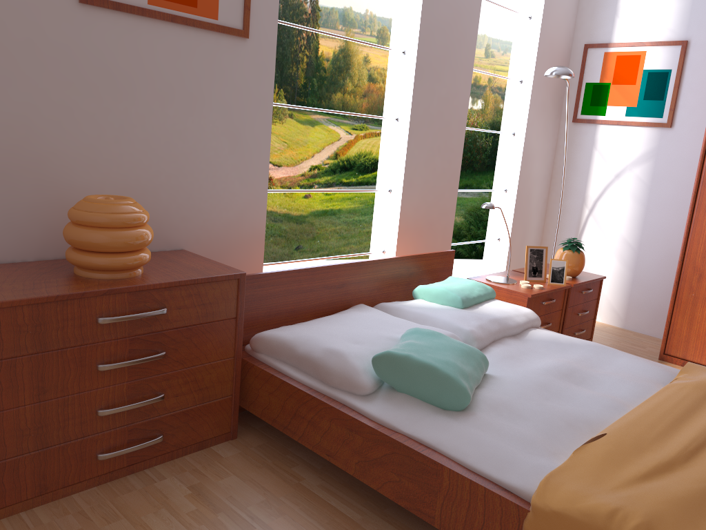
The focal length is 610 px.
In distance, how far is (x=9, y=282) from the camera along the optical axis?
67.9 inches

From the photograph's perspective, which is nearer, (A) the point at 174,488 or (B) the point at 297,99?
(A) the point at 174,488

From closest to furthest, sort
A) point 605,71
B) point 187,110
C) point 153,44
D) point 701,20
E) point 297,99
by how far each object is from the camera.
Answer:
point 153,44
point 187,110
point 701,20
point 605,71
point 297,99

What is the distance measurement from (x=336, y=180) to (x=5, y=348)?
4082 mm

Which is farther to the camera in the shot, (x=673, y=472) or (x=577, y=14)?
(x=577, y=14)

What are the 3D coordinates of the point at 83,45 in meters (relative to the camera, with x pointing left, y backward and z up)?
(0.86, -1.96, 0.70)

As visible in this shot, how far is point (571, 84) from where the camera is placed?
13.9ft

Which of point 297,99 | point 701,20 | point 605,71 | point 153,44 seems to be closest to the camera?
point 153,44

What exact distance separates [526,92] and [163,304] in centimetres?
297

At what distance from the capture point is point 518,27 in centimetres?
397

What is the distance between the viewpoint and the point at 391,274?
2914mm

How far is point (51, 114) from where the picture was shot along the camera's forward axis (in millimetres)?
1931

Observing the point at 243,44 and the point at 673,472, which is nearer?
the point at 673,472

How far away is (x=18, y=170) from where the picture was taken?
6.23ft

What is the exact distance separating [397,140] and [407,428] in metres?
1.84

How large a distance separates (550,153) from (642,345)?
1.44m

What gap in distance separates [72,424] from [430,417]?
1.04 metres

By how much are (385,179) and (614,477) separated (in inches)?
82.2

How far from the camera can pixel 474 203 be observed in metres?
6.18

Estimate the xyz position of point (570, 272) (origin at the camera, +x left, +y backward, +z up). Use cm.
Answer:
(-123, -347, -5)

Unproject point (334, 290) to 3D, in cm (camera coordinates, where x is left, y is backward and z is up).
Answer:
(8, -266, -11)

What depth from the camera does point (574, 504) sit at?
4.60 feet

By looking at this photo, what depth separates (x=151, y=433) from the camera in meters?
1.96
